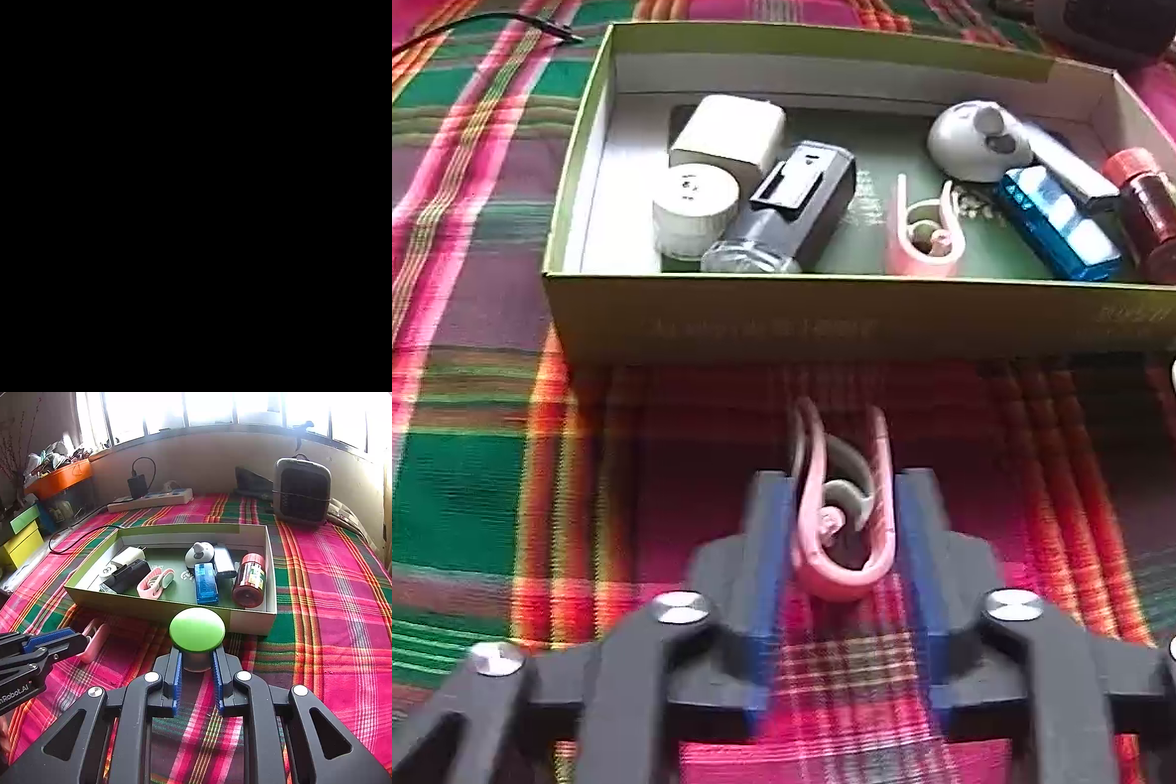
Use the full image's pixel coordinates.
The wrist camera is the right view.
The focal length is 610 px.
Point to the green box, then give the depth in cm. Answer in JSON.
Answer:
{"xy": [889, 333], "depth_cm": 16.2}

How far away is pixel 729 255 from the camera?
16.1 centimetres

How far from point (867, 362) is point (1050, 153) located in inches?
5.11

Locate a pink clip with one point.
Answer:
(839,567)

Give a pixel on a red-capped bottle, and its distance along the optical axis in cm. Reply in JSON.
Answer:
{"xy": [1161, 219], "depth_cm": 19.2}

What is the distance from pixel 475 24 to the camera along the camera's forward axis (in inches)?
10.71

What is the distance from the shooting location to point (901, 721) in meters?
0.122

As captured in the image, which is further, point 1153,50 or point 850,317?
point 1153,50

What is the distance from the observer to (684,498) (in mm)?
146

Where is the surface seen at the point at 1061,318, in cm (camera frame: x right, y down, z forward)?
(8.0, -2.0, 16.4)

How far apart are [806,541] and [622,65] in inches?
8.08

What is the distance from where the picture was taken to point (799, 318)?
0.498 ft

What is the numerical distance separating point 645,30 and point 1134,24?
335 millimetres

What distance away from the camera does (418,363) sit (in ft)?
0.509

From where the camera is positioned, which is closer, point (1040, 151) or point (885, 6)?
point (1040, 151)

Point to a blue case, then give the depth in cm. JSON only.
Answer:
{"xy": [1057, 224], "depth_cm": 19.6}

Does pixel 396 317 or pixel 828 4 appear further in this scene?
pixel 828 4

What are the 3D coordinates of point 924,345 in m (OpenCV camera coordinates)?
(0.039, -0.013, 0.169)

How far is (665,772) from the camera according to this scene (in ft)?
0.189

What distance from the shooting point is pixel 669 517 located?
0.470ft

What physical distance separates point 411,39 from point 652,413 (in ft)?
0.950
